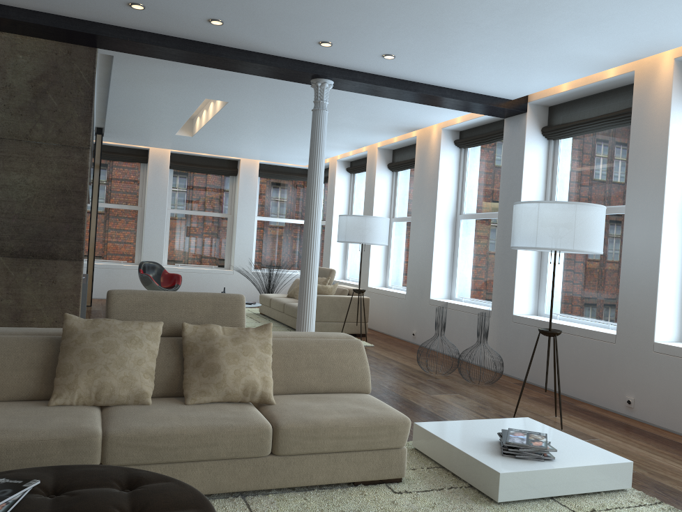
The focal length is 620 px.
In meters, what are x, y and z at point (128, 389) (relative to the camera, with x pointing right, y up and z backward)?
(-1.08, -0.68, -3.15)

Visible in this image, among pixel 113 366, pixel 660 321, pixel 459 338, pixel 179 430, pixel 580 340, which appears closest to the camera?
pixel 179 430

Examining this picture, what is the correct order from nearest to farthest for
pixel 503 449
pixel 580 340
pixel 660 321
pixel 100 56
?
pixel 503 449, pixel 660 321, pixel 580 340, pixel 100 56

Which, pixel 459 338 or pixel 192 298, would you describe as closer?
pixel 192 298

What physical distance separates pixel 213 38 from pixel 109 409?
136 inches

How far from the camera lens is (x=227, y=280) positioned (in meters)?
12.8

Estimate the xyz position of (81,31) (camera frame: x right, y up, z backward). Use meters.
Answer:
(-2.13, 1.84, -5.07)

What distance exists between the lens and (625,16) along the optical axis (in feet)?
14.0

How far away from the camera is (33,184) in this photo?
5.36m

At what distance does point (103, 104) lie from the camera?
28.4 feet

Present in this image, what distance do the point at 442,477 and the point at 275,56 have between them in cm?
397

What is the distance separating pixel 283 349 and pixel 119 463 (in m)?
1.19

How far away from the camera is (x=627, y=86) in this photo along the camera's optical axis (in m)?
5.85

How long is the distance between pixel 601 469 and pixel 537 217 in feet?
6.39

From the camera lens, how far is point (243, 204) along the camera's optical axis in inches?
508

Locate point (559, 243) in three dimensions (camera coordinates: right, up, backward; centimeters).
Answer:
(162, 10, -459)

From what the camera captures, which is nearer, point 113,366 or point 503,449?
point 113,366

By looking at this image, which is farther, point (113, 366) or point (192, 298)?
point (192, 298)

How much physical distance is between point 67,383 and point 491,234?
581 cm

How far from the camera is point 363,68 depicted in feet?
19.3

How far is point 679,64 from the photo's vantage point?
508 centimetres

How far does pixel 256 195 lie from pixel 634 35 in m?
9.30

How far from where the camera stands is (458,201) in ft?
28.0
